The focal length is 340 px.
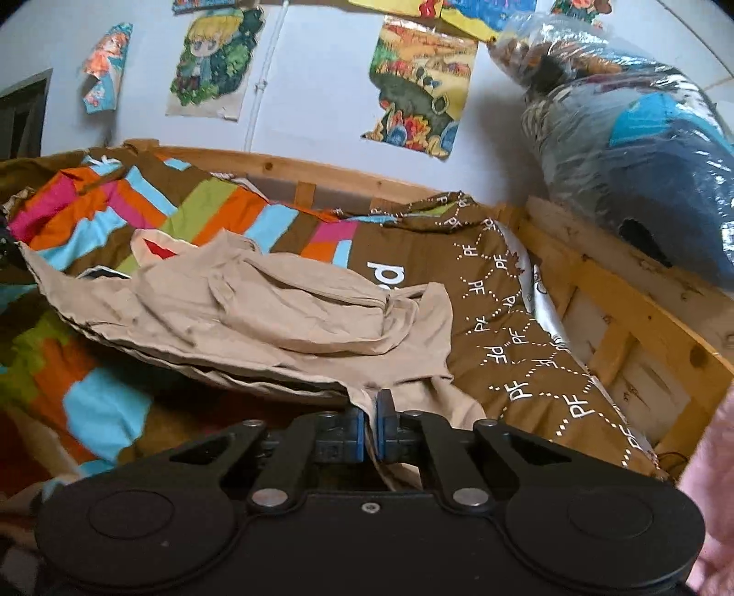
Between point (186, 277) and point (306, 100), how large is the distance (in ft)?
1.914

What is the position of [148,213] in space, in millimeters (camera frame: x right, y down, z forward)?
(-457, -212, 573)

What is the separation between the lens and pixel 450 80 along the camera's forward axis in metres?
0.730

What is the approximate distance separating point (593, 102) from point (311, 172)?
0.655 meters

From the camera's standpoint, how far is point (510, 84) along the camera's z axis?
716 millimetres

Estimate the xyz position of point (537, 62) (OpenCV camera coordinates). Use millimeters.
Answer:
(339, -523, 499)

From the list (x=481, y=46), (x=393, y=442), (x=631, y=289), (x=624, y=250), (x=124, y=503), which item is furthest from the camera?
(x=481, y=46)

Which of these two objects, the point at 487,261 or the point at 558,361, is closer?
the point at 558,361

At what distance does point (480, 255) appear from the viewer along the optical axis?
63.7cm

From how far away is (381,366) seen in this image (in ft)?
1.356

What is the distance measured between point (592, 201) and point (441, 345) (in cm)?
34.6

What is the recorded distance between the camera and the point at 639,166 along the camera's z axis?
1.086 feet

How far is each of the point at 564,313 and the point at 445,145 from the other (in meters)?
0.533

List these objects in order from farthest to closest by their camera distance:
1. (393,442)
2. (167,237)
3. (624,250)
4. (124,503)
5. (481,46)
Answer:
(481,46), (167,237), (624,250), (393,442), (124,503)

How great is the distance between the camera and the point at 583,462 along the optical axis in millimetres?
61

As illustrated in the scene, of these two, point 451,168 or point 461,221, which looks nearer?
point 461,221

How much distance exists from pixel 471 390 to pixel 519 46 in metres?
0.697

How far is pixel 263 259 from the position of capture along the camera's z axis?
539 millimetres

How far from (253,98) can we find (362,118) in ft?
1.022

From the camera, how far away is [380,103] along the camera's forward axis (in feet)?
2.529

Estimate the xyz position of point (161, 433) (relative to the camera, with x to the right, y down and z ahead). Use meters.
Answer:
(-0.185, 0.102, 0.250)

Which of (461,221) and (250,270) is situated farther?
(461,221)

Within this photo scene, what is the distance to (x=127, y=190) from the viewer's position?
0.552 metres
